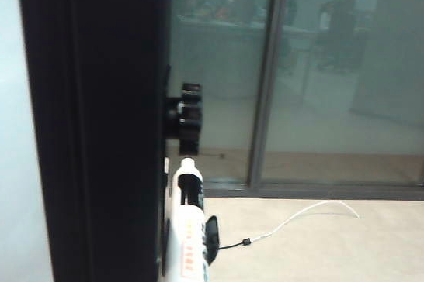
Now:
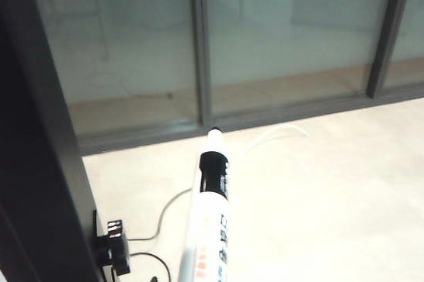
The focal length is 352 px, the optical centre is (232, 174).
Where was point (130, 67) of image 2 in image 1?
hidden
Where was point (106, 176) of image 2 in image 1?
hidden
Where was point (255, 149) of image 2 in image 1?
[298, 223]
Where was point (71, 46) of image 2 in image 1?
hidden
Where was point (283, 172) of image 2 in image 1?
[326, 251]
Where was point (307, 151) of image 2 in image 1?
[354, 234]
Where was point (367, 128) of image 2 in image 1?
[423, 222]
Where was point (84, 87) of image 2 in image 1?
hidden
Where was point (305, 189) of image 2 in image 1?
[350, 273]
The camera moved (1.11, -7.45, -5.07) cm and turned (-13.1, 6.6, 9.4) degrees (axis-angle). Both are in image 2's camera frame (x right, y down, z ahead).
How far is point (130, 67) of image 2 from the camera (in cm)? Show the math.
Match in image 1: hidden, so can't triangulate
Depth ≈ 148.5 cm
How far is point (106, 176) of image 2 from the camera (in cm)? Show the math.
Match in image 1: hidden, so can't triangulate
Depth ≈ 162.3 cm
